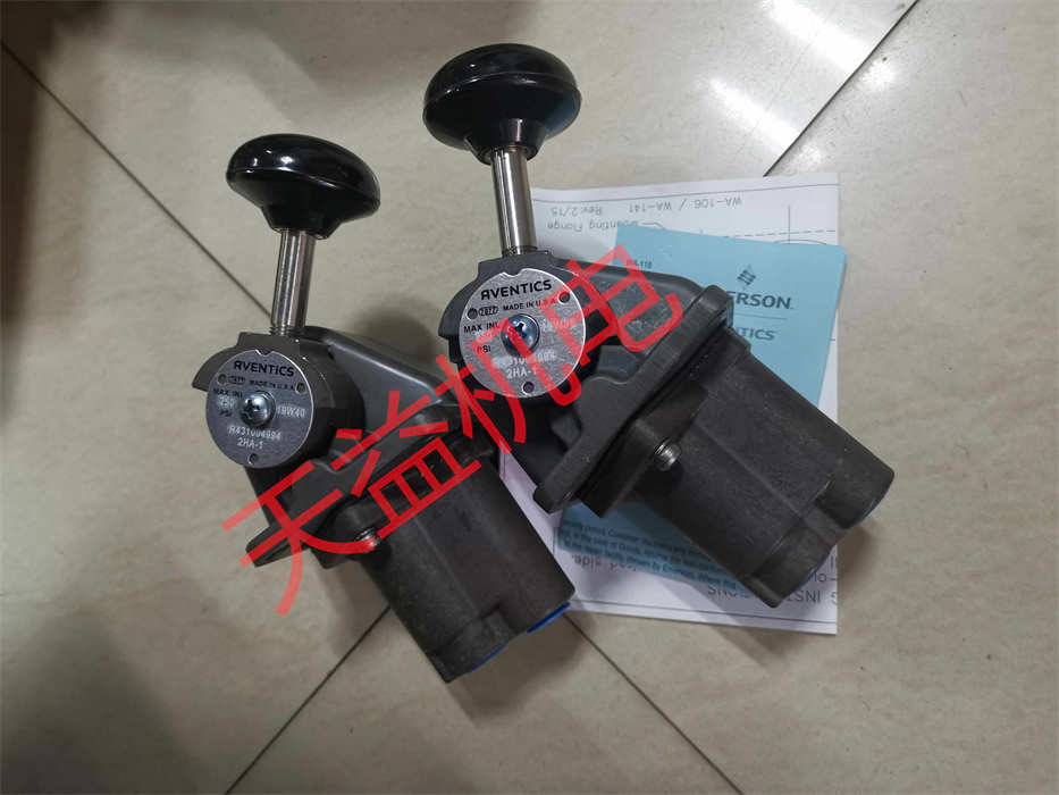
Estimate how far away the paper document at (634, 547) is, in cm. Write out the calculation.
Opposite edges: (671, 182), (668, 620)
Actual size ≈ 21.3 cm
Apparent size = √((671 - 668)² + (620 - 182)²) = 438 px
Focal length ≈ 800 px
Distance = focal length × actual size / apparent size = 800 × 21.3 / 438 = 38.9 cm
